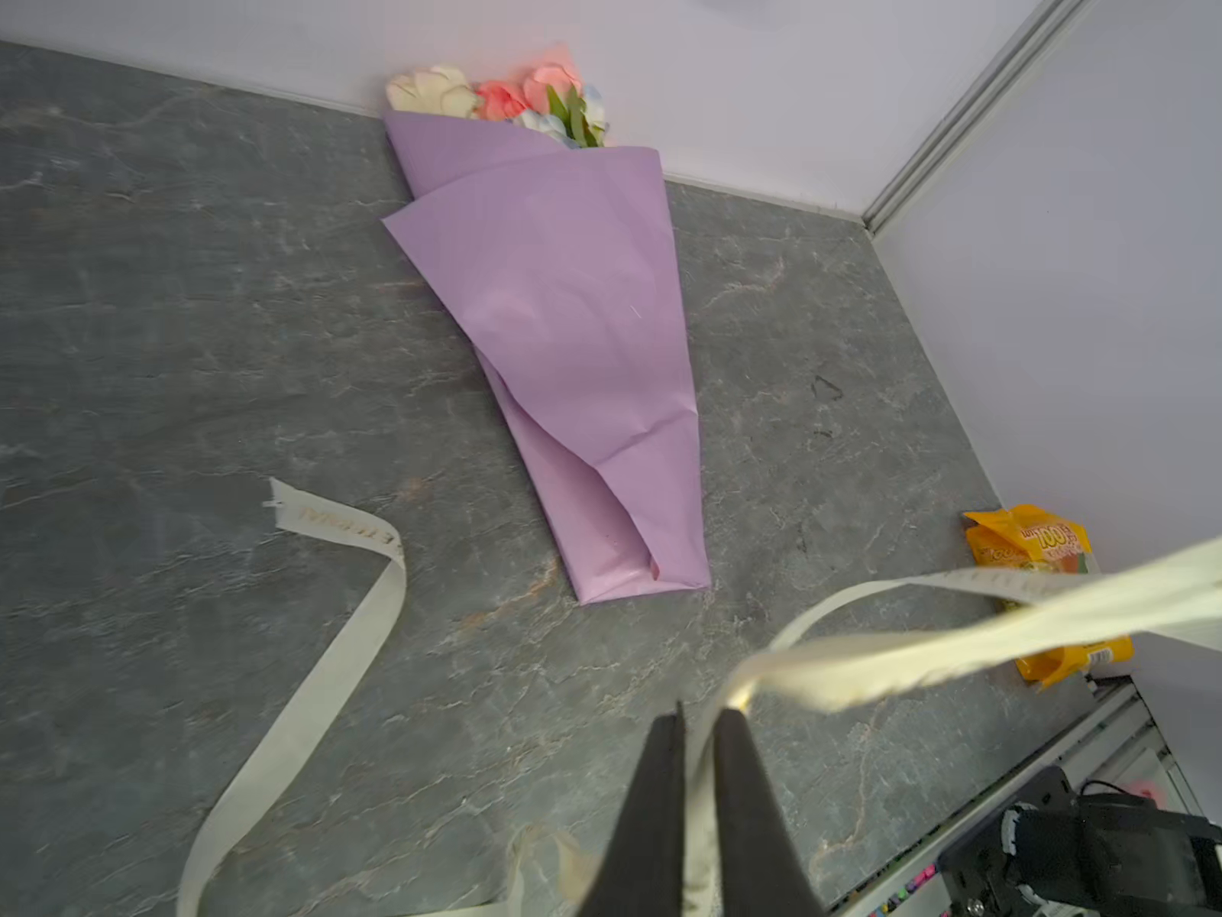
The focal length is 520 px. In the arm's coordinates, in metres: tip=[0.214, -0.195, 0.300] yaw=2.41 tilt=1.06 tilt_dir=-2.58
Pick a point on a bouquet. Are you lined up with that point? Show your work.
Bouquet: at (533, 231)
Going straight down, the gripper lands at: (478, 771)
Error right in the image ~ -0.032 m, after correcting for the viewing angle (in raw pixels, the point is right of the landing spot)
Error up in the image ~ 0.371 m
Image right, in the arm's axes = (cos(yaw), sin(yaw)) = (cos(2.41), sin(2.41)) = (-0.744, 0.668)
Image up, in the arm's axes = (-sin(yaw), cos(yaw)) = (-0.668, -0.744)
Move = error right * image right + error up * image up = -0.032 * (-0.744, 0.668) + 0.371 * (-0.668, -0.744) = (-0.224, -0.297) m
Goal = tip + move = (0.214, -0.195) + (-0.224, -0.297) = (-0.010, -0.492) m
Distance to move = sqrt((-0.224)**2 + (-0.297)**2) = 0.372 m
Lined up (within 0.02 m)? 0.372 >= 0.02, so no
